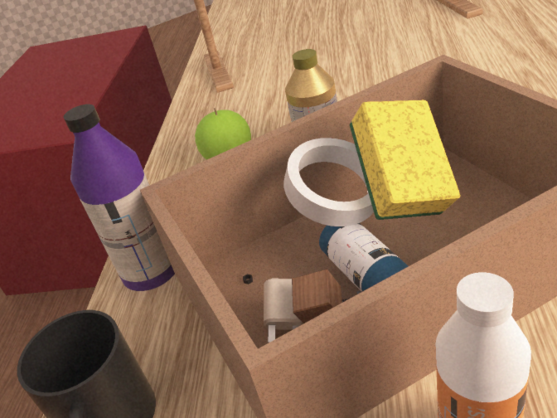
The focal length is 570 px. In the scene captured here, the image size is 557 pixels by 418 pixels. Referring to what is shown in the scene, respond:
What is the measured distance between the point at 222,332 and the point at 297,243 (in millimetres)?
227

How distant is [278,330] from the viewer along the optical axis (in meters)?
0.543

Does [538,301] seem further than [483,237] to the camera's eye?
Yes

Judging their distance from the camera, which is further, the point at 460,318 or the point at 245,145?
the point at 245,145

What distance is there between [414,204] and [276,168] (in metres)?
0.165

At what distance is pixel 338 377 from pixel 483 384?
0.116m

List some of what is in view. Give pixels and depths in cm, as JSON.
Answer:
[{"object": "sponge", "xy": [403, 159], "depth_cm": 52.5}, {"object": "bottle", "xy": [482, 353], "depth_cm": 33.1}, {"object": "charger", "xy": [278, 307], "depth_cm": 52.0}]

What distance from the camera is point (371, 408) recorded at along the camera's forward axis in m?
0.465

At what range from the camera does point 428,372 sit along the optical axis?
48.0cm

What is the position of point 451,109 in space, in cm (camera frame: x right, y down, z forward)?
(20.3, -11.7, 67.7)

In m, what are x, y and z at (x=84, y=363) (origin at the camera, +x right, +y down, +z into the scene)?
(-0.177, 0.141, 0.514)

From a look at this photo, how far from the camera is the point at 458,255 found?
41.7 centimetres

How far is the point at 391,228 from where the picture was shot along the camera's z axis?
62.5cm

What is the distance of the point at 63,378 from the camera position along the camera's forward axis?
19.75 inches

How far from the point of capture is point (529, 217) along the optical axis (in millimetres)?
435

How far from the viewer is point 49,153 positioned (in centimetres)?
155.2

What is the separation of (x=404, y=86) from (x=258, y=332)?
31.9cm

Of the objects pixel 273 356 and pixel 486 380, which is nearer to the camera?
pixel 486 380
